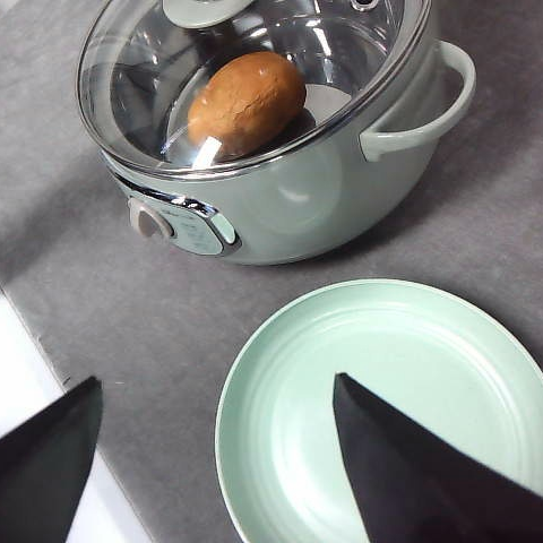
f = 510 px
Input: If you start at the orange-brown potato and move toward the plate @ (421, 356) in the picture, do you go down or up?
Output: down
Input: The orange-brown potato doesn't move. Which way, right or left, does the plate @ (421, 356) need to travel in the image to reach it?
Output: left
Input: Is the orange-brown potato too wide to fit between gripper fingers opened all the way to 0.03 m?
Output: Yes.
